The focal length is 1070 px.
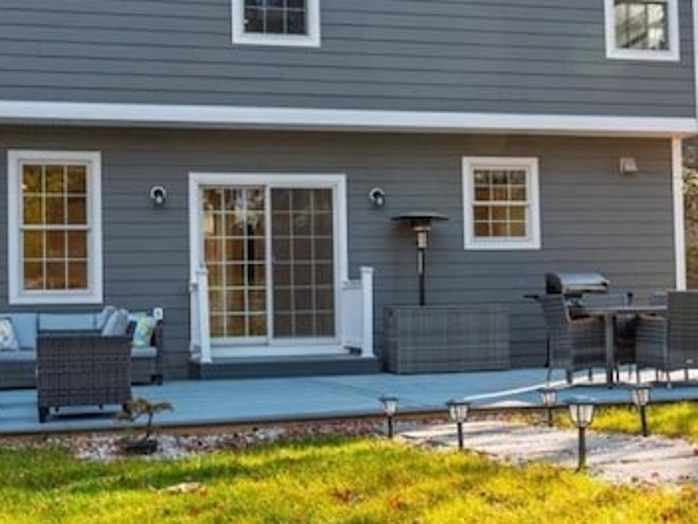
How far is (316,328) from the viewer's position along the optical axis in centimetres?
1209

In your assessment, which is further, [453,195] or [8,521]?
[453,195]

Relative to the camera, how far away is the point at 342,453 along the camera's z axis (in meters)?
6.56

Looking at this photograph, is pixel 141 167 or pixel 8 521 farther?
pixel 141 167

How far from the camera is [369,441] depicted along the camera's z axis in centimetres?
714

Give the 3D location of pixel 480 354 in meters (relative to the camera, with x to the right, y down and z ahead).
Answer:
(1.43, 1.00, 11.63)

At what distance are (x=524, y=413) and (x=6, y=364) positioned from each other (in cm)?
492

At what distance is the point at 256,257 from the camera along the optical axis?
39.2 ft

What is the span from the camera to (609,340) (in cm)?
951

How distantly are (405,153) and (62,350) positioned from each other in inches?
217

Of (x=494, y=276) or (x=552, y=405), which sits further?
(x=494, y=276)

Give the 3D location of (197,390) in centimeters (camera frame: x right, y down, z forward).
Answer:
(-143, 121, 1006)

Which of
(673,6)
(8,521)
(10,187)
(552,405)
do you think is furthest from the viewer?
(673,6)

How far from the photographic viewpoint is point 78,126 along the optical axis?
1108 centimetres

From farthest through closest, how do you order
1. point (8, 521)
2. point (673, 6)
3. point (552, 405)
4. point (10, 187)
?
point (673, 6), point (10, 187), point (552, 405), point (8, 521)

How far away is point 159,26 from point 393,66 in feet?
8.46

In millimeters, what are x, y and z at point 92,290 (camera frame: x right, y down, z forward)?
(-2693, 302, 11134)

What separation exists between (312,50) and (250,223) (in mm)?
2007

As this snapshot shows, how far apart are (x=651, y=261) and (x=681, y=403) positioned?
4802 mm

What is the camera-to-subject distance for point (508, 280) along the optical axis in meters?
12.6

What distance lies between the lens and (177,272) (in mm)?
11432

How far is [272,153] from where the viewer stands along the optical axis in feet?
38.8

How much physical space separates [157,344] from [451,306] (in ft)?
10.7
